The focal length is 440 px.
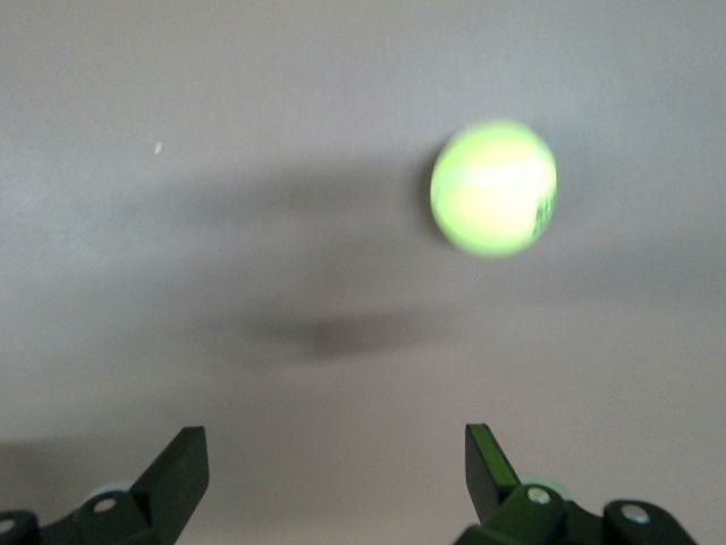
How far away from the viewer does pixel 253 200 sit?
29.4cm

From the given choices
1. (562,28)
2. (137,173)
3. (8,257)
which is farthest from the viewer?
(8,257)

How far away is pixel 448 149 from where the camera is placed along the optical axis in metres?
0.24

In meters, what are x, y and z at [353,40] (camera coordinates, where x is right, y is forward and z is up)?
(-0.008, 0.266, 0.143)

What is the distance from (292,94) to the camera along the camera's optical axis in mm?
277

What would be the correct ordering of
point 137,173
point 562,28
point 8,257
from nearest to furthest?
point 562,28
point 137,173
point 8,257

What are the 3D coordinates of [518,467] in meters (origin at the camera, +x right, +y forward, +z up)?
(0.113, 0.323, -0.143)

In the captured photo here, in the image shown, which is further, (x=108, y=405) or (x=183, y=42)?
(x=108, y=405)

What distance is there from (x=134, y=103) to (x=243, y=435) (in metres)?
0.25

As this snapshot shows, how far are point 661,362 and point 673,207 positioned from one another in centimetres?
10.5

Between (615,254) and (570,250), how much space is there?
0.03 metres

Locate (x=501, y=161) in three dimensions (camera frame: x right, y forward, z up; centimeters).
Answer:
(7.0, 22.4, 5.8)

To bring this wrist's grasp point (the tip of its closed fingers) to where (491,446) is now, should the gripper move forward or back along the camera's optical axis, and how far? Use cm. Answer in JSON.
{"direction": "back", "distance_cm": 3.3}

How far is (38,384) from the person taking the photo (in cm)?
34.0

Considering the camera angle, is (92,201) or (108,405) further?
(108,405)

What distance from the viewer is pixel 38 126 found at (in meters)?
0.29

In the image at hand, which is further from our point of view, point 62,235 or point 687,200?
point 62,235

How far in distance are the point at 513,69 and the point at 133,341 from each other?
320mm

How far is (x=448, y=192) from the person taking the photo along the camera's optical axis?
23.3 centimetres

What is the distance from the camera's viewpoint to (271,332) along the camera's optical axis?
0.31 metres

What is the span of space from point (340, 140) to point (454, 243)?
0.326 ft

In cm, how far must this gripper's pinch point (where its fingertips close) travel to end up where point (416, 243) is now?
15.7

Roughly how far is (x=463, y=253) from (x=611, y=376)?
136 millimetres

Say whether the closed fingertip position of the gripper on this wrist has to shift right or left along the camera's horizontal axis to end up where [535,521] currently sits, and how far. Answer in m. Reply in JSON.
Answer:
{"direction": "right", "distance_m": 0.048}

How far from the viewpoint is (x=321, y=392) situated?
32.2 centimetres

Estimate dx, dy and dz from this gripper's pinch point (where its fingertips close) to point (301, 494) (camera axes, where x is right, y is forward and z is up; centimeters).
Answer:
(-4.0, 18.0, -11.3)

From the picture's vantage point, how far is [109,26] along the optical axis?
0.907 feet
